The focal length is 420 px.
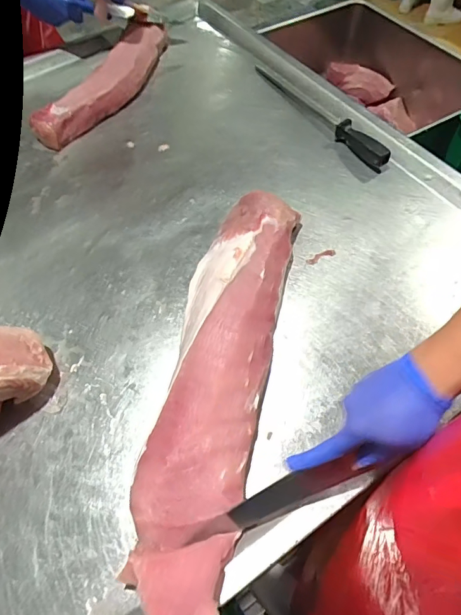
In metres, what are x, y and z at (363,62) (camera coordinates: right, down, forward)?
(0.479, -0.880, 1.506)

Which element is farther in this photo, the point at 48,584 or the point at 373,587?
the point at 48,584

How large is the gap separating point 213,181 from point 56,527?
1.991ft

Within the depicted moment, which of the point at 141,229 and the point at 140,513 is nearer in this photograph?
the point at 140,513

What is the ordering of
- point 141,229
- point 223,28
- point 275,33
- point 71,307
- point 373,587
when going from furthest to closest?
point 275,33 → point 223,28 → point 141,229 → point 71,307 → point 373,587

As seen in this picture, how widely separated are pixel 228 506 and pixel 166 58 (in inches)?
39.44

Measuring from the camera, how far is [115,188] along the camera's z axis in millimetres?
799

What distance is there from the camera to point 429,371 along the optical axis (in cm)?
38.3

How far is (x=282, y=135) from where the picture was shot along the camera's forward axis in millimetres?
832

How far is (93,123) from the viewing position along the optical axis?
89.5 cm

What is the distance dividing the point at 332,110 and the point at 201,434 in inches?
27.89

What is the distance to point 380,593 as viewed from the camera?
0.993 ft

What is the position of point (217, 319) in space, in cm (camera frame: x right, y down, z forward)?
(-1.7, 1.7, 56.2)

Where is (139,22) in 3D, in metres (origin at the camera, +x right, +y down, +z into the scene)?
(-0.218, -0.684, 1.007)

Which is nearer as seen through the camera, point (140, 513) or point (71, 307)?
point (140, 513)

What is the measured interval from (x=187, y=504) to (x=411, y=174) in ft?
2.198

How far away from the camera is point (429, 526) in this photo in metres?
0.280

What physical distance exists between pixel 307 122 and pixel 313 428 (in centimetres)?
62.3

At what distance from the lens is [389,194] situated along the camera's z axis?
2.459 ft

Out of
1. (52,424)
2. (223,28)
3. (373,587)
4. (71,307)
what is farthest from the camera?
(223,28)

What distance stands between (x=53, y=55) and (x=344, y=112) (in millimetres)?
706

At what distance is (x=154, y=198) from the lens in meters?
0.782

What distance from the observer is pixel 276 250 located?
64.4cm
